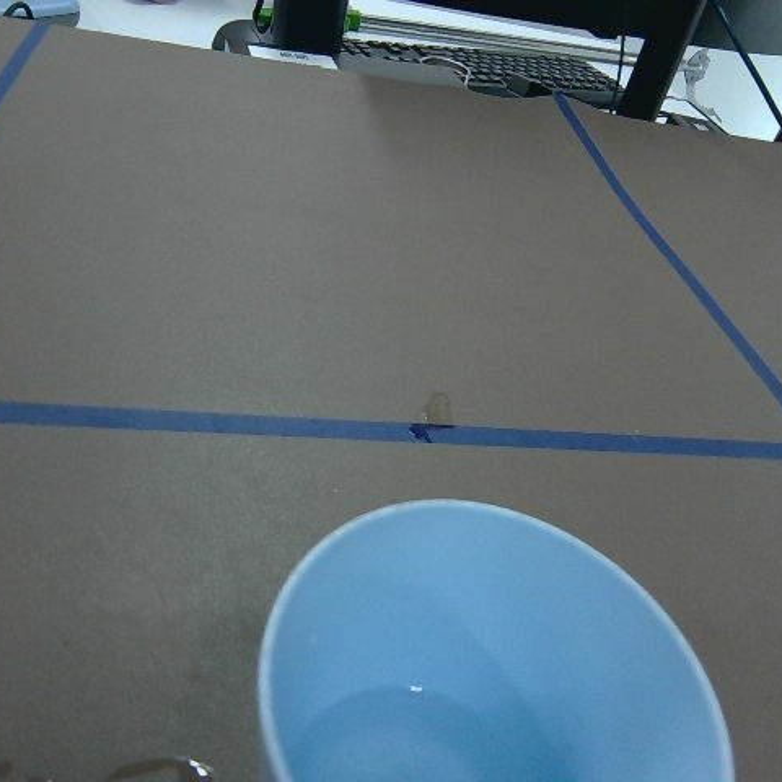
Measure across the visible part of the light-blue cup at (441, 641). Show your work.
True size ≈ 7.4 cm
Opposite edges: (263, 641), (685, 641)
Size in pixels = 685 - 263 = 422 px
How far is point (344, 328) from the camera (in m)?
0.33
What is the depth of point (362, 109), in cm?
53.0
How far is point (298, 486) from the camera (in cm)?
25.6
